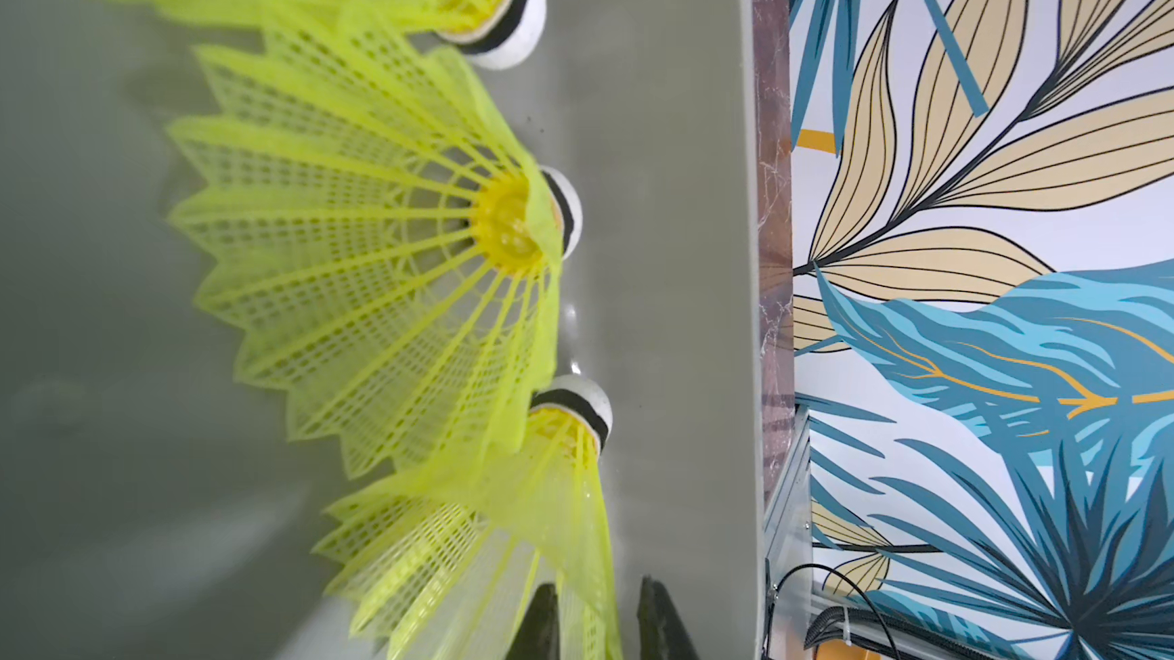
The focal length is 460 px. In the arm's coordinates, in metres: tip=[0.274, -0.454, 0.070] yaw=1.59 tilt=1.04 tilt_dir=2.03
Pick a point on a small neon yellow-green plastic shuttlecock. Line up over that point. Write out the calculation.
Small neon yellow-green plastic shuttlecock: at (449, 541)
Going straight down, the gripper lands at: (456, 540)
Gap right in the image: about -0.002 m
Gap up in the image: about 0.000 m
Image right, in the arm's axes = (cos(yaw), sin(yaw)) = (cos(1.59), sin(1.59)) = (-0.019, 1.000)
Image up, in the arm's axes = (-sin(yaw), cos(yaw)) = (-1.000, -0.019)
Move = gap right * image right + gap up * image up = -0.002 * (-0.019, 1.000) + 0.000 * (-1.000, -0.019) = (0.000, -0.002) m
Goal = tip + move = (0.274, -0.454) + (0.000, -0.002) = (0.274, -0.456) m
Distance to move = sqrt(0.000^2 + (-0.002)^2) = 0.002 m
Lined up already (within 0.02 m)? 0.002 < 0.02, so yes
